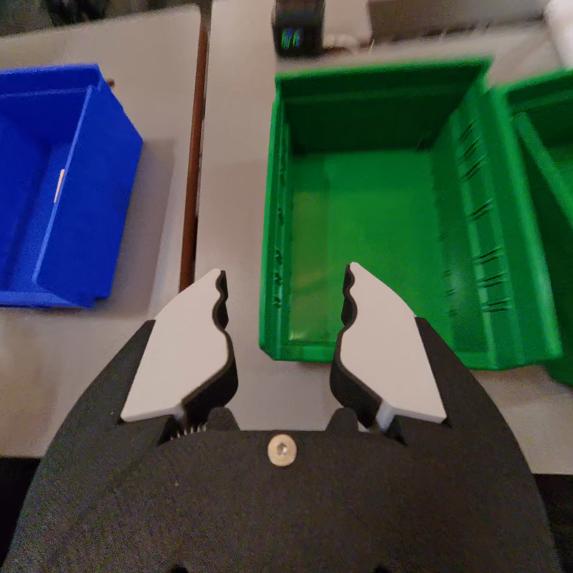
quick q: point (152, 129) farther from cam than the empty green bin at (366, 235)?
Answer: Yes
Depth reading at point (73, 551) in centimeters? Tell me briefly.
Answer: Around 3.8 centimetres.
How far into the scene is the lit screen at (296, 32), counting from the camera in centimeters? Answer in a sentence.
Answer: The depth is 35.3 centimetres.
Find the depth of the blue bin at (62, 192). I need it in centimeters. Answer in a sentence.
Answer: The depth is 25.4 centimetres.
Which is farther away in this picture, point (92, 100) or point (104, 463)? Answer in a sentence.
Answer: I'd go with point (92, 100).
